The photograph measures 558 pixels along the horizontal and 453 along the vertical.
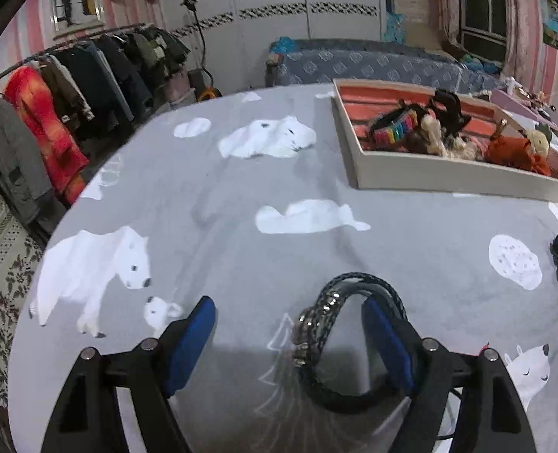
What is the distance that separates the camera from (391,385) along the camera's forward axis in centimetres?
8.4

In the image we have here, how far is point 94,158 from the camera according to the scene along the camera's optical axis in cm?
131.6

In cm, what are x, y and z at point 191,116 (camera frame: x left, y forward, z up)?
(15.1, 35.2, 19.0)

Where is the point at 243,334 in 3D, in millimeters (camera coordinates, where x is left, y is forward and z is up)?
(20, 116, -58)

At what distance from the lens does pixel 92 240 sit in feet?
0.604

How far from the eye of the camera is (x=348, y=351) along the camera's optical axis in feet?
0.336

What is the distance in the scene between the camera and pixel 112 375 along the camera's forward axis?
5.3 centimetres

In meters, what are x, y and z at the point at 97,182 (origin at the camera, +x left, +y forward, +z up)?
(0.251, 0.248, 0.062)

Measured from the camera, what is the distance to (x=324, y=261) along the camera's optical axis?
0.459 feet

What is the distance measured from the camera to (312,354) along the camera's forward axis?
99mm

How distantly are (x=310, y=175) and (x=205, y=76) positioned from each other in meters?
3.241

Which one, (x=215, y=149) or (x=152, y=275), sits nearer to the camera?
(x=152, y=275)

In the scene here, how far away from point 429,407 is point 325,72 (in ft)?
4.933

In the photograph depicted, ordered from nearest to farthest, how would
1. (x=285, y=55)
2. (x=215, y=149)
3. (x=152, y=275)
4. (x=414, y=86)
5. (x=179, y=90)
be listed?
(x=152, y=275) < (x=215, y=149) < (x=414, y=86) < (x=285, y=55) < (x=179, y=90)

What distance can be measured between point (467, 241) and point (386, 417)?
0.132 metres

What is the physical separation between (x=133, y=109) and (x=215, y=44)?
1.974m

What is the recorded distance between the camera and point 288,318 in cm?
11.9

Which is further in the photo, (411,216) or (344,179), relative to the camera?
(344,179)

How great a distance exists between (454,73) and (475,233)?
1.765 metres

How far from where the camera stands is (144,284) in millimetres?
144

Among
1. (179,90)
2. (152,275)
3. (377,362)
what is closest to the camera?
(377,362)

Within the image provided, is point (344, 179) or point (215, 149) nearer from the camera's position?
point (344, 179)

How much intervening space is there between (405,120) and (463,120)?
0.246 feet
